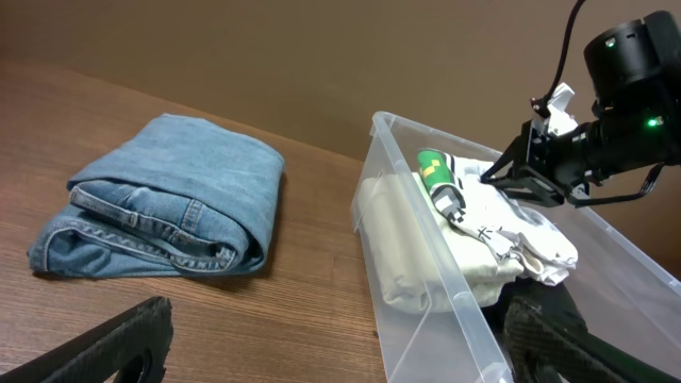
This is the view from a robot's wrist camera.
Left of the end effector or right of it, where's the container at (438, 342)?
right
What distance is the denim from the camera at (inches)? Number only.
11.1
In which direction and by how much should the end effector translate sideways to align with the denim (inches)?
5.7 left
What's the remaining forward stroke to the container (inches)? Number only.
3.1
